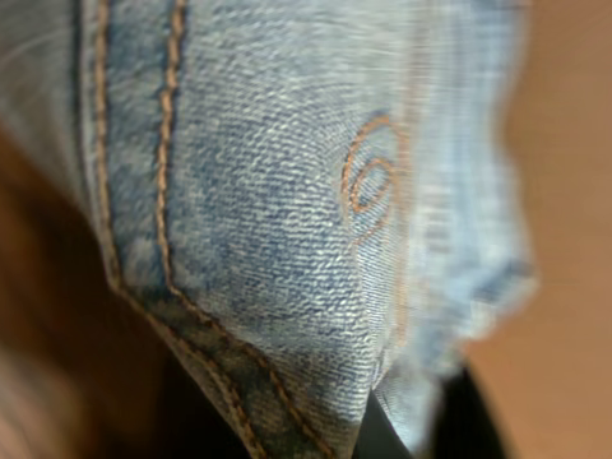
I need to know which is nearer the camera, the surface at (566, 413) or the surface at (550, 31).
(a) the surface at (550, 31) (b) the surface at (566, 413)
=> (a)
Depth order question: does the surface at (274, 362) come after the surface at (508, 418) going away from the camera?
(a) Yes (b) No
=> (b)
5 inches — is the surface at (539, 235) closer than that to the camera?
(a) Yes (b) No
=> (b)
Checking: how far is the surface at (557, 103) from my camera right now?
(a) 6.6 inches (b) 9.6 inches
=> (b)
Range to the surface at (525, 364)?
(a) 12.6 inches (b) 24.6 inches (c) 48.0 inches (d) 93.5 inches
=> (a)
